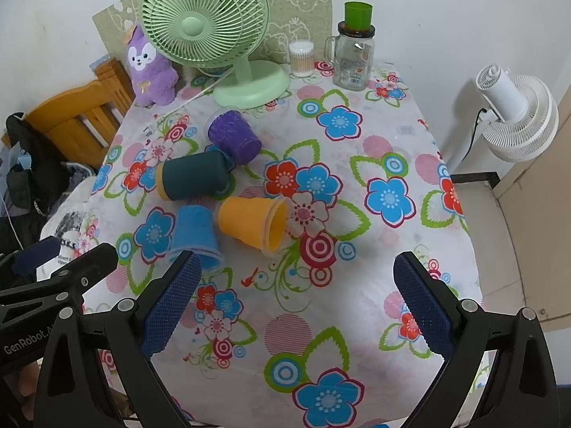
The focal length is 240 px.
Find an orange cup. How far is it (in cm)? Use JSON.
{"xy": [254, 224], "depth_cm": 27.3}
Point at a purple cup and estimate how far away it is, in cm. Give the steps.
Position in the image: (233, 136)
Edge pixels: (215, 117), (255, 157)
Span in pixels = sqrt((255 - 215)^2 + (157 - 117)^2) = 57 px
Physical span: about 9.2 cm
Depth = focal length * physical span / span in pixels = 240 * 9.2 / 57 = 38.7 cm
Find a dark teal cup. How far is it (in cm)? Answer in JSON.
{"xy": [193, 176], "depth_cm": 33.3}
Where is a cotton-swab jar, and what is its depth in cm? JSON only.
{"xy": [301, 57], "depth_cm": 47.5}
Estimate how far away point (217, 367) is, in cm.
23.5
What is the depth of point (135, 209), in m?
0.365
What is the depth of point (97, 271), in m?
0.098
